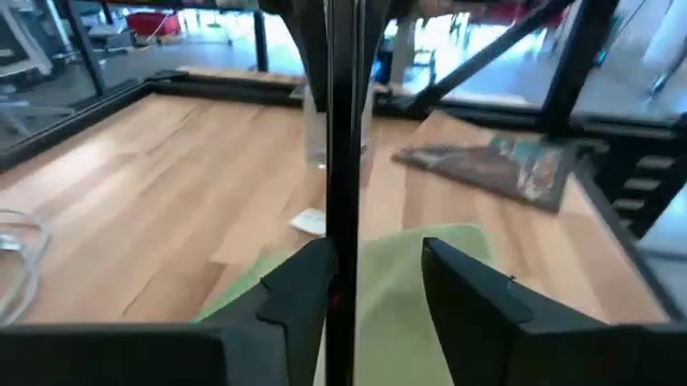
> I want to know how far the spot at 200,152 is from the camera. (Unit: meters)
0.494
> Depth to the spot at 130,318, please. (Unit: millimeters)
275
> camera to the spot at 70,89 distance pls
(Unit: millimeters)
2845
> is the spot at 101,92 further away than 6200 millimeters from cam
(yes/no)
no
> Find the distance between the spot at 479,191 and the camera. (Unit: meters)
0.437
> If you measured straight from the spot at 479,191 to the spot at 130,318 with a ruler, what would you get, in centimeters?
39.1
